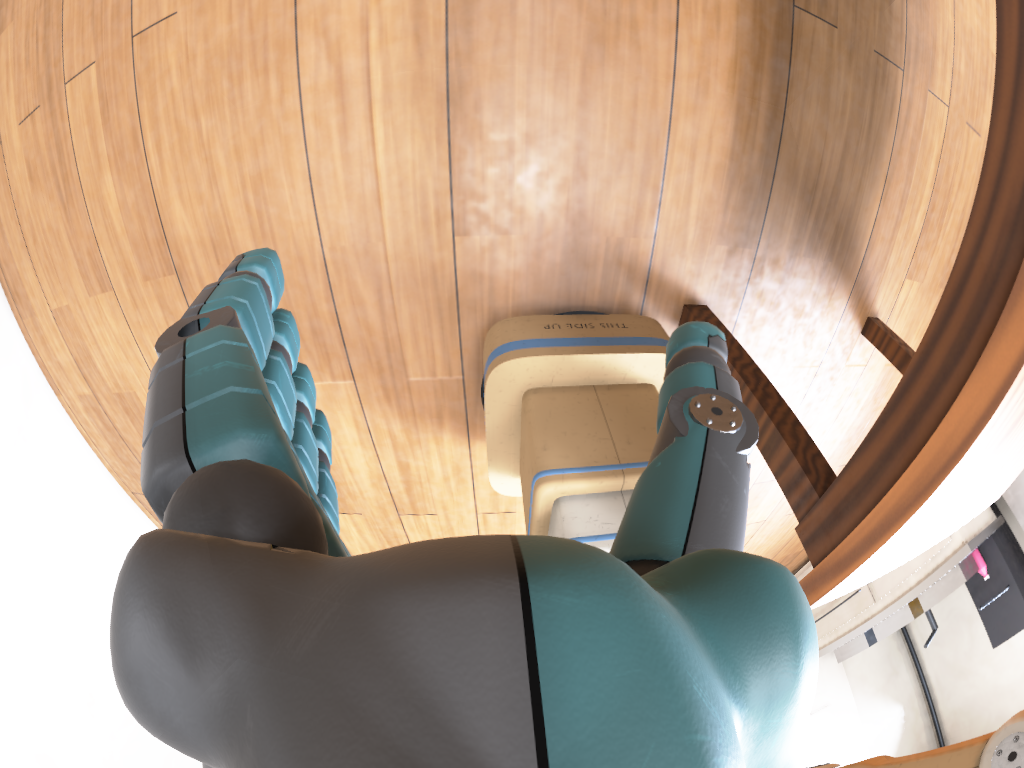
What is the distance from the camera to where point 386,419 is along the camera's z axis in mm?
1214

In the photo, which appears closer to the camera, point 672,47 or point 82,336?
point 672,47

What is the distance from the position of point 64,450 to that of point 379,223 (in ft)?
6.39

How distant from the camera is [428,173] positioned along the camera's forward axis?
2.553 ft

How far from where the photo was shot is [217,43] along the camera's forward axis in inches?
19.47

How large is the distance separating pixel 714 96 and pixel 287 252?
42.15 inches

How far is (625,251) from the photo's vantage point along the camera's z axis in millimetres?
923

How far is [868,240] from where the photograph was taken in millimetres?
887

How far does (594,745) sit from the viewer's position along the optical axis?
18mm

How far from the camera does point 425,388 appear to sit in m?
1.15

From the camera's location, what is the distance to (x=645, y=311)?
1.03m

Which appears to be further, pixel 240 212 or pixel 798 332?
pixel 798 332

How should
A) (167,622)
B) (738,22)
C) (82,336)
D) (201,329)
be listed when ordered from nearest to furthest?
1. (167,622)
2. (201,329)
3. (738,22)
4. (82,336)

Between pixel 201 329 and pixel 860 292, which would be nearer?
pixel 201 329

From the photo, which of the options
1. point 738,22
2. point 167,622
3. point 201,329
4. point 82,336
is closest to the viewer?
point 167,622

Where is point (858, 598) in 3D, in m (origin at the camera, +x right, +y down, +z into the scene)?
(2.469, 1.529, 1.851)

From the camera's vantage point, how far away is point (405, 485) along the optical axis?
1.43 metres

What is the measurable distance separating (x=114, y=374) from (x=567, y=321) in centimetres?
162.7

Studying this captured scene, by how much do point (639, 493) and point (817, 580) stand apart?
0.63 metres

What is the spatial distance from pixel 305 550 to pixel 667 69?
3.231ft

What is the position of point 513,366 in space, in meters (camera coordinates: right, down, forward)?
(0.003, -0.038, 0.875)

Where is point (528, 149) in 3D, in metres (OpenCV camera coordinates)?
(0.035, -0.496, 0.761)

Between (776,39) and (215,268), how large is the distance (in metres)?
1.52
